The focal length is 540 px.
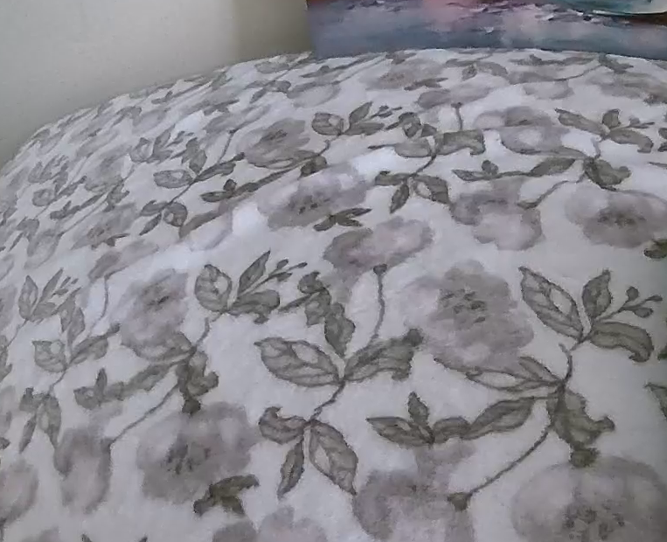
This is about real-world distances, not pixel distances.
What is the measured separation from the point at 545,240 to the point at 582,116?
156 millimetres

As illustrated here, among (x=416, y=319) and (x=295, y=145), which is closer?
(x=416, y=319)

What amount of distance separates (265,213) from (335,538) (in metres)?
0.242

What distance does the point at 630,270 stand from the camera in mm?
280

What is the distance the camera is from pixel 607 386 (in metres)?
0.235

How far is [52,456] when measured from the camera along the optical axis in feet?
1.005

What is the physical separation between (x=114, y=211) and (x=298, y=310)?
258 millimetres

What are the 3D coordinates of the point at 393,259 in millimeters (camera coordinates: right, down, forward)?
(37, -7, 331)

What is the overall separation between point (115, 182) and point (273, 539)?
1.358ft

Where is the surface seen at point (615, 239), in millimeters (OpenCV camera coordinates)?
(169, -26, 298)

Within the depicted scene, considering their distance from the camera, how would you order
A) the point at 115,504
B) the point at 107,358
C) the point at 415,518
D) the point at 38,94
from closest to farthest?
the point at 415,518 < the point at 115,504 < the point at 107,358 < the point at 38,94

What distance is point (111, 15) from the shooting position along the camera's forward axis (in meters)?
0.661

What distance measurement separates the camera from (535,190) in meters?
0.342

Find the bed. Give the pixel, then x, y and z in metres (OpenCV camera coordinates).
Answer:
(364, 376), at (0.016, 0.055, 0.278)

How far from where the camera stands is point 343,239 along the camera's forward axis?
0.356 meters

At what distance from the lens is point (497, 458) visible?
0.745ft

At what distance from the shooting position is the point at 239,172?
0.452 m

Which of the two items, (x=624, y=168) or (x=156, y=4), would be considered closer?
(x=624, y=168)
